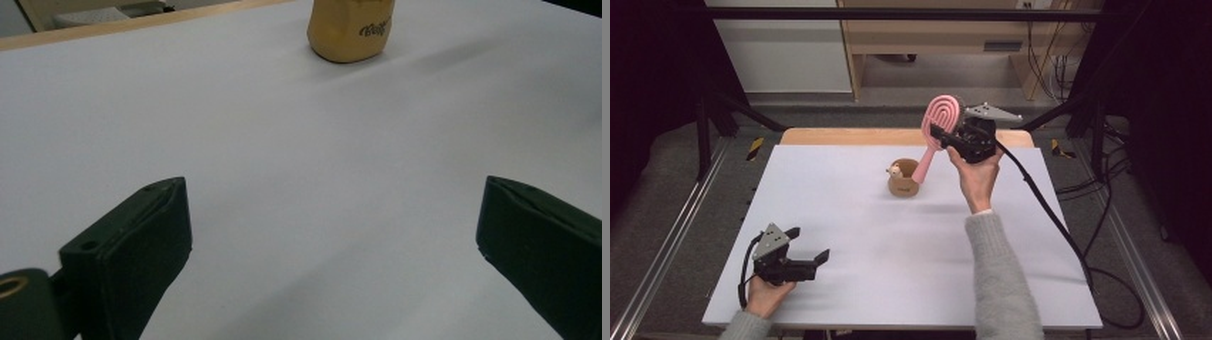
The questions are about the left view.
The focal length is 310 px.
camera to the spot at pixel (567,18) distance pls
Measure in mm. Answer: 441 millimeters
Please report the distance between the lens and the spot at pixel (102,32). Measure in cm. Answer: 38.1 centimeters
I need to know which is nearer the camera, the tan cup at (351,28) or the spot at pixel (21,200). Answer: the spot at pixel (21,200)
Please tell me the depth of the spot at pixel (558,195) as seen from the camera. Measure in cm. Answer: 20.1 centimeters
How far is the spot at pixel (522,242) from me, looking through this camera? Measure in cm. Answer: 7.5 centimeters
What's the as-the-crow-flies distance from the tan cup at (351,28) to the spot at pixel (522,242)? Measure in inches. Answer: 10.1 inches
